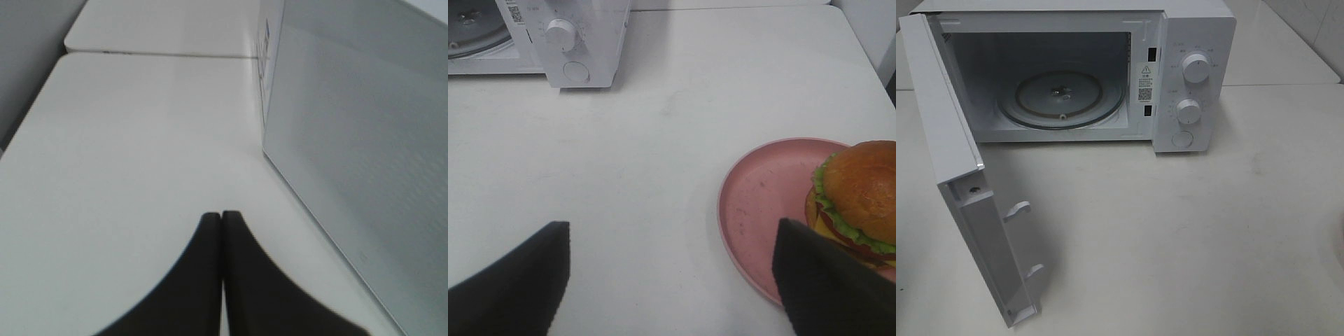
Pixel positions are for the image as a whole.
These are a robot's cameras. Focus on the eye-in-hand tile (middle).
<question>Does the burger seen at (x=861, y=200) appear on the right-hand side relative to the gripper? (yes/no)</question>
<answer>Yes</answer>
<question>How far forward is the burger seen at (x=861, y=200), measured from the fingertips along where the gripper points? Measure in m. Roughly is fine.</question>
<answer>Roughly 0.13m</answer>
